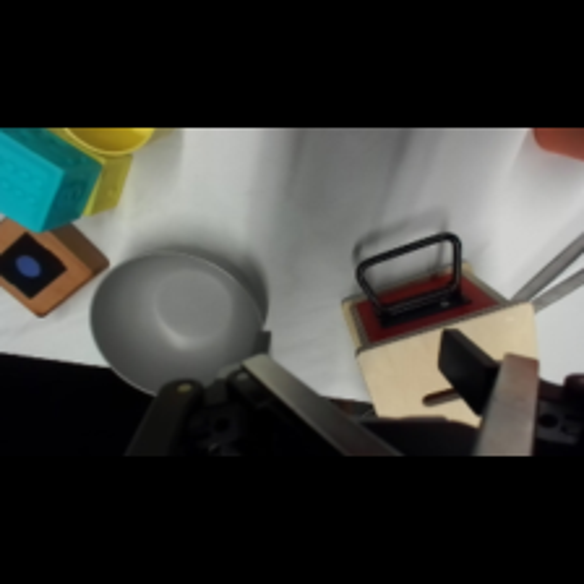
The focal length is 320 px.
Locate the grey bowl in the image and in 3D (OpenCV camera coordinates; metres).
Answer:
(175, 314), at (-0.143, 0.022, 0.386)

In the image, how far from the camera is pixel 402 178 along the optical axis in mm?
326

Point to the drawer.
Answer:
(436, 332)

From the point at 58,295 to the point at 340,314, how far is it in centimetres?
31.3

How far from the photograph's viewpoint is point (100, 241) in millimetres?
350

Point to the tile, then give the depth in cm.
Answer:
(40, 267), 32.1 cm

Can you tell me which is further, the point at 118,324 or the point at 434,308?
the point at 118,324

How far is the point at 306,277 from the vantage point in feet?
1.214

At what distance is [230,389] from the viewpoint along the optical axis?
0.106m

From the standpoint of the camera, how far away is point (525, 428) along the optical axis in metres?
0.076

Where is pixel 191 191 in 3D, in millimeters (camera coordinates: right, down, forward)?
(-106, -109, 329)

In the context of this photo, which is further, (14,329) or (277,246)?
(14,329)

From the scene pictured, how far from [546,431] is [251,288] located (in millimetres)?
309

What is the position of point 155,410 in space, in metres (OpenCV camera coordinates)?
(-0.040, 0.033, 0.090)

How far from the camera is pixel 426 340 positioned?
28.1 cm

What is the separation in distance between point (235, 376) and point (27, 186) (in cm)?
23.8

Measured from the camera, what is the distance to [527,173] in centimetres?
32.5

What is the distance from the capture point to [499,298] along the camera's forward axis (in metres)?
0.290

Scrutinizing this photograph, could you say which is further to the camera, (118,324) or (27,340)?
(27,340)

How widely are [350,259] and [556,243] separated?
0.766 feet
